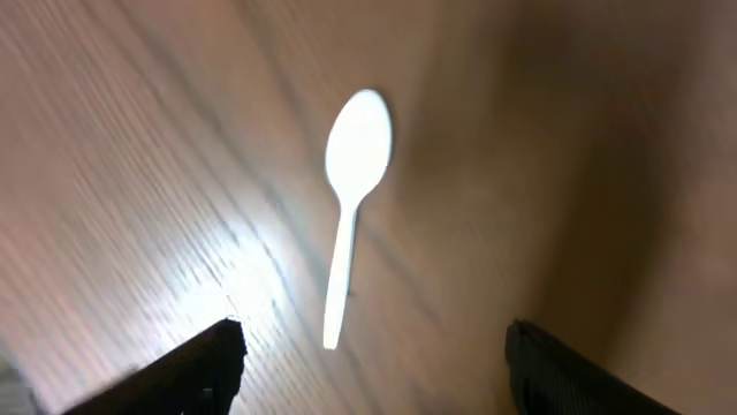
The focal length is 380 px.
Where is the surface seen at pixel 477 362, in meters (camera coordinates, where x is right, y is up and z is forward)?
(0.076, -0.111, 0.268)

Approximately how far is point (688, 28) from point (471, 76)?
0.149 m

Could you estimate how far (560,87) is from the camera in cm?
24.8

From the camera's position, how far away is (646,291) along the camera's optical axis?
0.874ft

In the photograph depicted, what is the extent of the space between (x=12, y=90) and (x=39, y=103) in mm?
18

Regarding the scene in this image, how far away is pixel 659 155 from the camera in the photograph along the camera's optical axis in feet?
0.840

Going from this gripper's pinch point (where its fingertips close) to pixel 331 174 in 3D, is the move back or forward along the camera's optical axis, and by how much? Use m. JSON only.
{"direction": "forward", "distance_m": 0.148}

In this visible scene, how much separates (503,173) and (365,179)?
0.094 metres

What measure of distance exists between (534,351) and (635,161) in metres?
0.236

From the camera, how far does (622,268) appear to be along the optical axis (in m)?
0.264

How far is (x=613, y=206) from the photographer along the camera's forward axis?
25.9cm

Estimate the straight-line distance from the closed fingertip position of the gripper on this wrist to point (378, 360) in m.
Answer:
0.185

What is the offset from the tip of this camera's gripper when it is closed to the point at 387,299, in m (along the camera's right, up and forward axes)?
(0.012, -0.029, 0.164)

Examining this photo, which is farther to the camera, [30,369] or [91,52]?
[30,369]

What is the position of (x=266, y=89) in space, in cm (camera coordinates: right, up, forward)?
(-6.8, 7.7, 24.1)

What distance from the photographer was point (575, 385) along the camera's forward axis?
66 mm

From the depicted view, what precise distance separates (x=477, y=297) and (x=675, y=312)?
14.8 centimetres

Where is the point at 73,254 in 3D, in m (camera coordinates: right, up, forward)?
(-0.200, -0.031, 0.248)

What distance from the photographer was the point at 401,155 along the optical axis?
249mm

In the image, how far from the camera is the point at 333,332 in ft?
0.853

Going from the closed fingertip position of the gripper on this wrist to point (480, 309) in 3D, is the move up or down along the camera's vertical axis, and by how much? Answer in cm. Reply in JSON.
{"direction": "down", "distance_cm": 3.8}

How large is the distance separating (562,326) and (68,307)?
0.344m

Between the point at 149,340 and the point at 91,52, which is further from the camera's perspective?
the point at 149,340

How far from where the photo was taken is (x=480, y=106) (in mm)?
248

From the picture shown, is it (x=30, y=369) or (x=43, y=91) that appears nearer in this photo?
(x=43, y=91)
